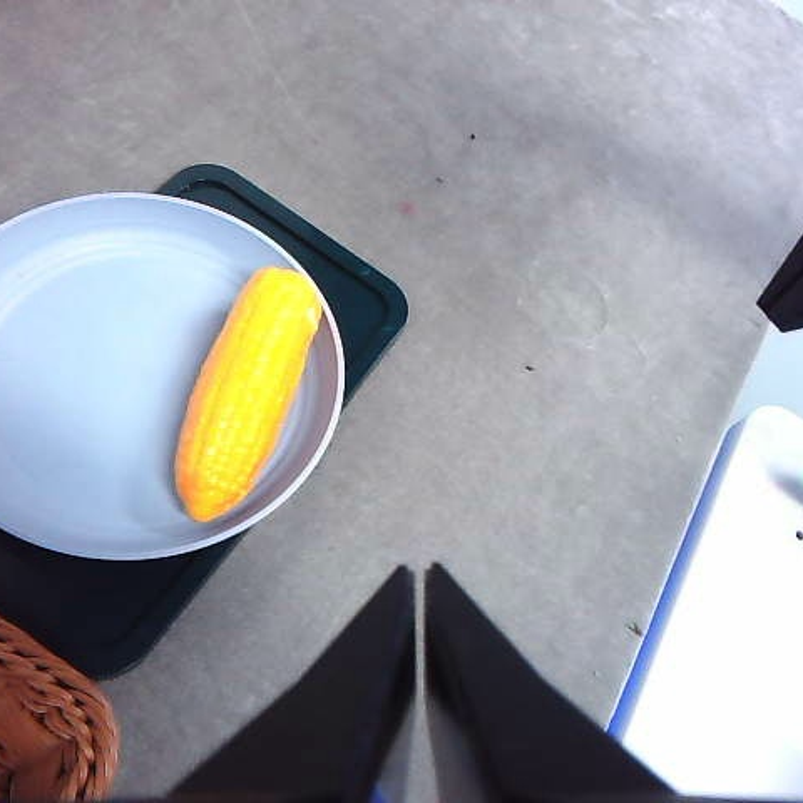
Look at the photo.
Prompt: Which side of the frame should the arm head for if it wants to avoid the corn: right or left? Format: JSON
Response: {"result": "right"}

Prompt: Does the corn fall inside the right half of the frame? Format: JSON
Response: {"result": "no"}

